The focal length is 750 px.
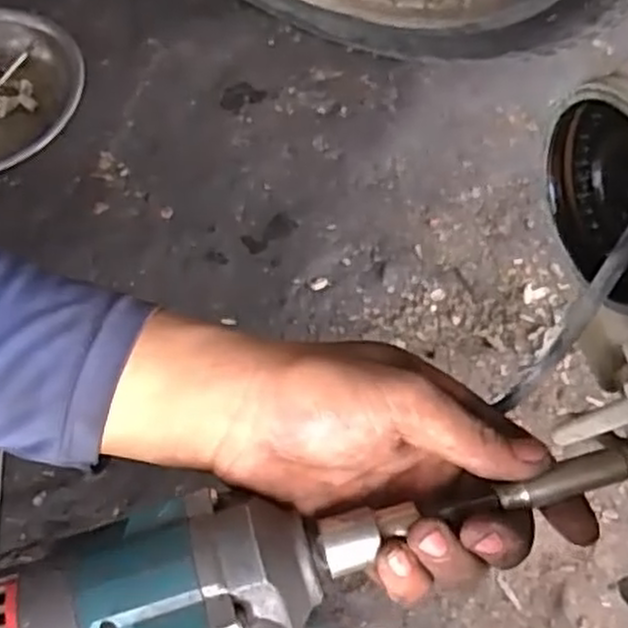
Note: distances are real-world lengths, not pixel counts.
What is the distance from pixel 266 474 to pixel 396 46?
0.52 m

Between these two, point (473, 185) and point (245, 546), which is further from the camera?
point (473, 185)

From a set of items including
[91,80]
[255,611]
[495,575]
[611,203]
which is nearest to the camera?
[255,611]

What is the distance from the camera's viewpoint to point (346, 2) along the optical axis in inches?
27.11

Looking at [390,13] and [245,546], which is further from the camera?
[390,13]

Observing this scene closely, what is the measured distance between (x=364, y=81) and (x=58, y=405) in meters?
0.54

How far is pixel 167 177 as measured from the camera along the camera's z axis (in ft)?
2.26

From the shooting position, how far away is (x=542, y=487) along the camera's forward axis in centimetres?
29.0

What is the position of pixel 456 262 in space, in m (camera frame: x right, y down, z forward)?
(0.122, -0.045, 0.652)

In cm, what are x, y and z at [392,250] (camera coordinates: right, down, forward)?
(6.8, -5.6, 66.0)

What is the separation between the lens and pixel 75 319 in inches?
11.30

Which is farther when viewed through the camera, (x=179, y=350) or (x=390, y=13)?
(x=390, y=13)

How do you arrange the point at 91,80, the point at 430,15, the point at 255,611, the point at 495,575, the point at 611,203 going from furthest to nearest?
the point at 91,80 > the point at 430,15 > the point at 495,575 > the point at 611,203 > the point at 255,611

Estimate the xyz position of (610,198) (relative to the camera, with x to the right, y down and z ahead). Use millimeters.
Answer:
(110, -43, 285)

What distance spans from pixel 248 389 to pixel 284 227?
39.3 cm

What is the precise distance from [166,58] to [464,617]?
1.871 ft

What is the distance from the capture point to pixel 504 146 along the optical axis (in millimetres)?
710

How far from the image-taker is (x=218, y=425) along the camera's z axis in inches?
11.06

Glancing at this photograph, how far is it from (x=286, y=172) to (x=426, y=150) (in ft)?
0.43

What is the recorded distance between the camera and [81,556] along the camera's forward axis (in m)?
0.26

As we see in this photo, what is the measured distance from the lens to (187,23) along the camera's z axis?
0.75 meters

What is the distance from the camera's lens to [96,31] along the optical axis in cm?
76.1
